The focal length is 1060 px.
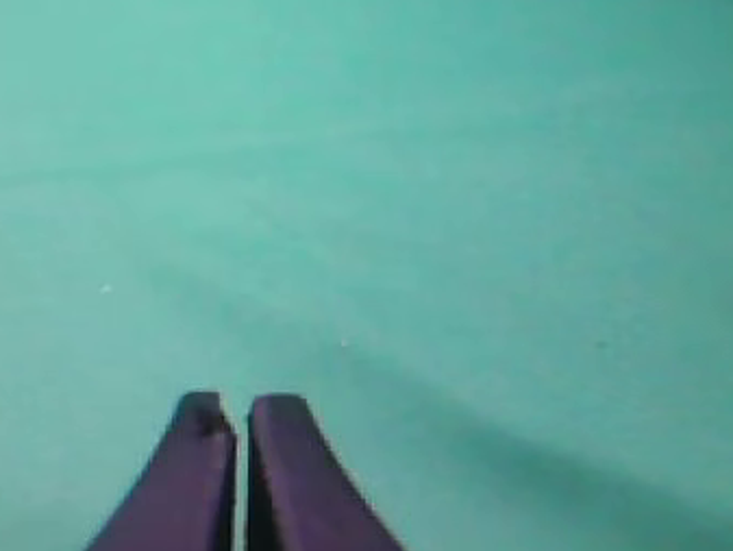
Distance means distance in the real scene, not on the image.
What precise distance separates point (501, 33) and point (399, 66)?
0.049 metres

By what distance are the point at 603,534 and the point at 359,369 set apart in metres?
0.077

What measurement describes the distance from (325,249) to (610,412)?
10.1 centimetres

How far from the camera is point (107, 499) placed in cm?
28.0

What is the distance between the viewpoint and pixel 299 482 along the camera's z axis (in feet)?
0.304

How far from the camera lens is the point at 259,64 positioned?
43.2 centimetres

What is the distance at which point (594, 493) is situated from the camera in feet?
0.947

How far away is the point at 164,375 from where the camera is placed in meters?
0.310

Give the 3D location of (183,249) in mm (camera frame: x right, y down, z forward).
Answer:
(-60, -8, 350)

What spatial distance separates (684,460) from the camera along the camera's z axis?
29.7 cm

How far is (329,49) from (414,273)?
0.136m

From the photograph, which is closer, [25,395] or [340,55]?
[25,395]

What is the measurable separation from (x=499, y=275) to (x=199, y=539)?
0.881ft

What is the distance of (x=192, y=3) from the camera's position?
1.539 ft

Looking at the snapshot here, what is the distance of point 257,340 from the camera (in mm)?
321

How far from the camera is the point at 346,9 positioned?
1.521 ft

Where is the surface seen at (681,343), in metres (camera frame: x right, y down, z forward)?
(0.090, 0.018, 0.327)

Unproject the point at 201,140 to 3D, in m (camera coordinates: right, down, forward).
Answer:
(-0.062, -0.050, 0.394)

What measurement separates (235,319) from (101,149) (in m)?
0.104

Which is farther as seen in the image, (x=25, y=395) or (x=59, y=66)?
(x=59, y=66)
